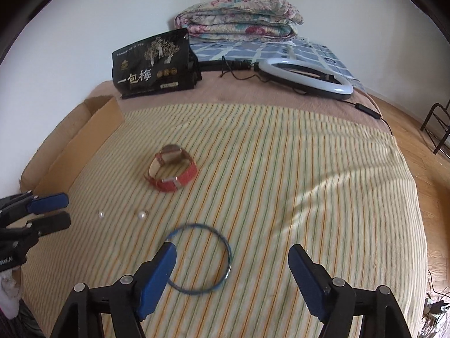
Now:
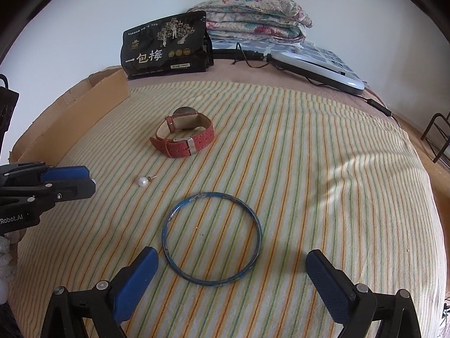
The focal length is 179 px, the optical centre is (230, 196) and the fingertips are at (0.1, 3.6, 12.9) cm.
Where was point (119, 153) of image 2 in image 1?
[120, 187]
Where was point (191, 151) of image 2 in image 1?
[177, 187]
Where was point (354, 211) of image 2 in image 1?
[318, 234]
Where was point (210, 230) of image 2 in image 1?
[193, 254]
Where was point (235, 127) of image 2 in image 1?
[215, 158]
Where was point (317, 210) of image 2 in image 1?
[280, 236]
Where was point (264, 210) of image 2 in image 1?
[234, 238]
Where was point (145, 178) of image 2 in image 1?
[143, 212]
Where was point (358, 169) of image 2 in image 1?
[329, 190]
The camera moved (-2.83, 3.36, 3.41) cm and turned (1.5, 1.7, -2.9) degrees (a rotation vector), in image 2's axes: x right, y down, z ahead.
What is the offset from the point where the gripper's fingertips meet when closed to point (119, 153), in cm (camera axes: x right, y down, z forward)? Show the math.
In image 1: (120, 187)
Lens distortion: too large to triangulate
Depth by eye ~ 17.0 cm
Right of the camera ~ -12.5 cm
Down from the camera ~ -4.8 cm
From the fingertips = (right, down, depth) - fingertips = (-12.5, -4.8, 17.0) - (0.1, 3.6, 12.9) = (-12.6, -8.4, 4.1) cm
Between the fingers? no
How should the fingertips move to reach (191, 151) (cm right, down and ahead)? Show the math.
In image 1: (177, 187)
Lens distortion: small
With the camera's turn undone = (177, 187) rotated by (-1.5, -1.7, 2.9) degrees = (172, 189)
Parallax in y = 189 - 151 = 38 px
Pixels from centre = 189 - 196 = -7 px
Depth = (focal length * move down - pixels from centre * move ahead) / parallax = (179 * 3.36 - (-7) * 3.41) / 38 = (601.44 - (-23.87)) / 38 = 625.31 / 38 = 16.5 cm
Right of the camera ~ -3.7 cm
Down from the camera ~ -4.3 cm
From the fingertips = (right, down, depth) - fingertips = (-3.7, -4.3, 16.5) - (0.1, 3.6, 12.9) = (-3.8, -7.9, 3.6) cm
Between the fingers? no
